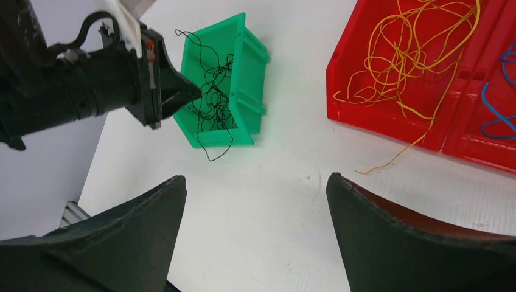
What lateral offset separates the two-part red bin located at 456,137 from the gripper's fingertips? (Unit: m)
0.174 meters right
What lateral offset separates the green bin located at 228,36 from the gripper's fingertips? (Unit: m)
0.047 meters left
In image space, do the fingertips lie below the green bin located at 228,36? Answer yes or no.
yes
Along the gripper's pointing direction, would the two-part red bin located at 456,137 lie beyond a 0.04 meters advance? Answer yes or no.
yes
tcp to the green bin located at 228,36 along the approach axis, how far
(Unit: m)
0.315 meters
